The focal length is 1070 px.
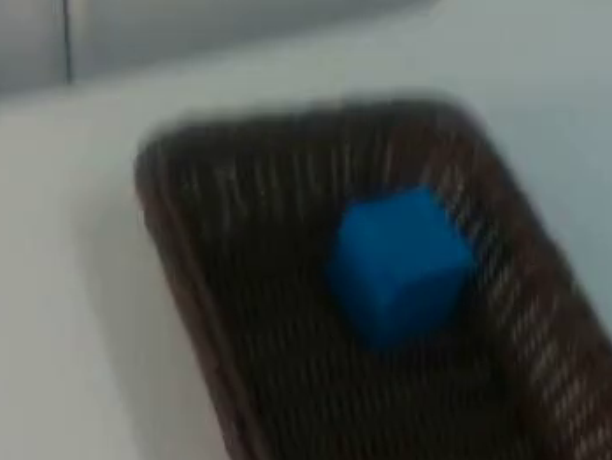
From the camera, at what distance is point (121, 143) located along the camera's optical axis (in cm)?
63.6

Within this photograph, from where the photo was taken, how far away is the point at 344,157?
57.9 centimetres

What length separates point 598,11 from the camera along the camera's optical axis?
2.616ft

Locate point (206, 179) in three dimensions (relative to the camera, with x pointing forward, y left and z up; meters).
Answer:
(0.551, 0.050, 0.025)

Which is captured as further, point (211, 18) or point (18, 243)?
point (211, 18)

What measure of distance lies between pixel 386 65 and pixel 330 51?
38 millimetres

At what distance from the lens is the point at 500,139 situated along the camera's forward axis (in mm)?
686

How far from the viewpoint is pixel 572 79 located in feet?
2.419

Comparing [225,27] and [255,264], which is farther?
[225,27]

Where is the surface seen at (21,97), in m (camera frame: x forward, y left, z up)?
(0.660, 0.167, 0.077)

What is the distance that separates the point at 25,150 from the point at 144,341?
0.146 metres

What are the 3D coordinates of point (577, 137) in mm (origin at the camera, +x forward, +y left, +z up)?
(697, -177, 60)

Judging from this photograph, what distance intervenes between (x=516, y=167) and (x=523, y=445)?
0.213m

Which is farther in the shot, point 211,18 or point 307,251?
point 211,18

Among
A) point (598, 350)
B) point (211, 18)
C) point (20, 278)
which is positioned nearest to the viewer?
point (598, 350)

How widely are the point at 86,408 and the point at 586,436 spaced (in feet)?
0.778

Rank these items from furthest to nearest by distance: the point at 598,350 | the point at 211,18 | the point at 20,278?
the point at 211,18
the point at 20,278
the point at 598,350

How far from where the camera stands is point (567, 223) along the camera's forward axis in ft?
2.109

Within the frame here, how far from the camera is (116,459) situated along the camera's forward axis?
497mm

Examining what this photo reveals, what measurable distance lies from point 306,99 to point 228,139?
14.8 cm

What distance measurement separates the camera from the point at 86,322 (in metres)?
0.547

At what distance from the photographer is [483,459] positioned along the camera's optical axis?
1.662 ft

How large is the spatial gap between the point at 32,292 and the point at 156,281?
0.062 meters
